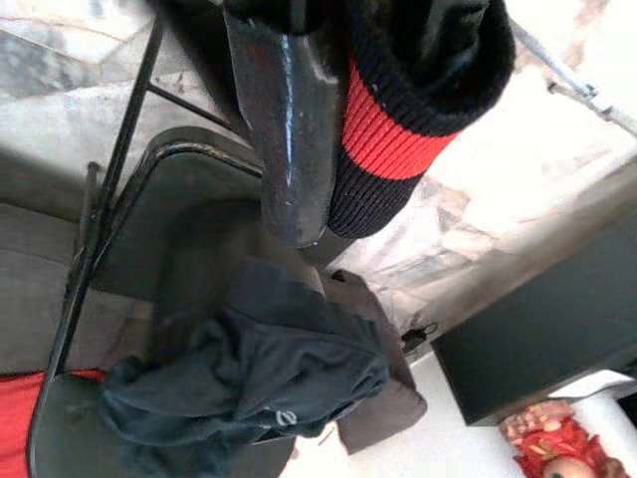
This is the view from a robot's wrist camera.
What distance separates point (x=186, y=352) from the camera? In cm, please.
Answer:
Looks like 37.5 centimeters.
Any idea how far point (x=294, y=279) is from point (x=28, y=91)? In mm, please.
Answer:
About 726 millimeters, straight-line.
